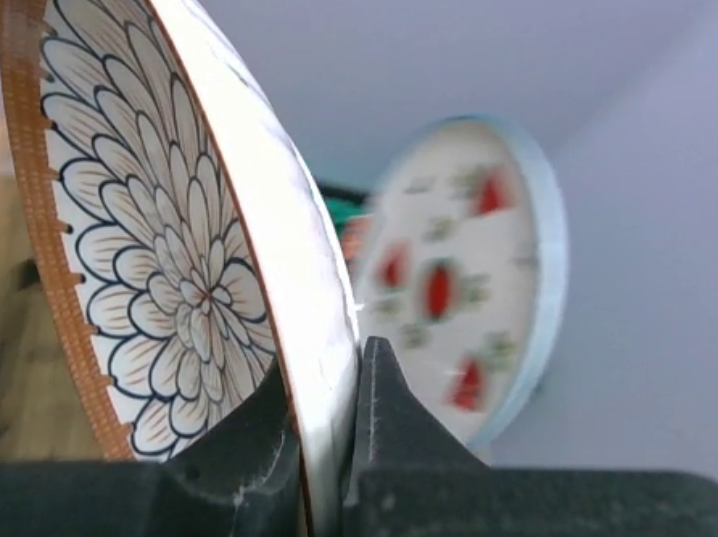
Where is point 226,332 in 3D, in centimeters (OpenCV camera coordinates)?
(-4.1, 2.0, 19.7)

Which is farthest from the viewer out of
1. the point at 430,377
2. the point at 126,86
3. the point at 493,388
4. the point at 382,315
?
the point at 382,315

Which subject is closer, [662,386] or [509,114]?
[662,386]

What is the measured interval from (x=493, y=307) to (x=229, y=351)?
0.158 meters

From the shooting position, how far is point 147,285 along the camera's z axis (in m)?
0.228

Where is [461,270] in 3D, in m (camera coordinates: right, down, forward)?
(0.056, 0.001, 0.347)

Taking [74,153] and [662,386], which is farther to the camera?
[662,386]

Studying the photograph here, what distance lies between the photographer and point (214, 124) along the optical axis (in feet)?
0.296

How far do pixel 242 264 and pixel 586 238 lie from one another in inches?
21.13

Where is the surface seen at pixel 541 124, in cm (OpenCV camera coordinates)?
(19.6, -15.4, 67.4)

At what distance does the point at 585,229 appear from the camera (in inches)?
25.43

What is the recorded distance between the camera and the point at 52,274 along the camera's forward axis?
23.7 cm

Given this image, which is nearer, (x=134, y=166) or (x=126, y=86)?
(x=126, y=86)

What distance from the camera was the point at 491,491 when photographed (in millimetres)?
34

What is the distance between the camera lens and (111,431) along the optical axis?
0.238 meters

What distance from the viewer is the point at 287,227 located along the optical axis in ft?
0.315

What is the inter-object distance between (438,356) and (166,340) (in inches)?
6.78

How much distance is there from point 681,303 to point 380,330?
296 millimetres

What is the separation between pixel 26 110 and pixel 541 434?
59.3 cm

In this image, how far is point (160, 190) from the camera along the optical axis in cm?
20.2

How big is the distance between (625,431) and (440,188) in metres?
0.345

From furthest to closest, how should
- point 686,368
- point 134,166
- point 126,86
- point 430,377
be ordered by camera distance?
1. point 686,368
2. point 430,377
3. point 134,166
4. point 126,86

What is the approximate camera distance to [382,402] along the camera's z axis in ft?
0.332
